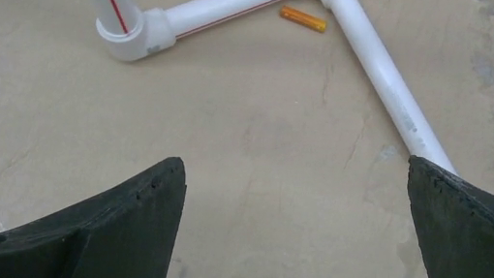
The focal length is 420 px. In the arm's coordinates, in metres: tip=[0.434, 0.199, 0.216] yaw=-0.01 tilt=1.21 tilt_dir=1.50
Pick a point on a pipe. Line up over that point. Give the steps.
Pipe: at (220, 6)
Spot straight below the gripper: (255, 221)
Error right in the image: about -0.039 m
Error up in the image: about 0.169 m
Image right, in the arm's axes = (cos(yaw), sin(yaw)) = (cos(-0.01), sin(-0.01)) = (1.000, -0.010)
Image up, in the arm's axes = (-sin(yaw), cos(yaw)) = (0.010, 1.000)
Move = error right * image right + error up * image up = -0.039 * (1.000, -0.010) + 0.169 * (0.010, 1.000) = (-0.037, 0.169) m
New position = tip + move = (0.434, 0.199) + (-0.037, 0.169) = (0.397, 0.368) m
Length of the move = sqrt((-0.037)^2 + 0.169^2) = 0.173 m
Lined up to begin with (within 0.02 m)? 0.173 >= 0.02, so no
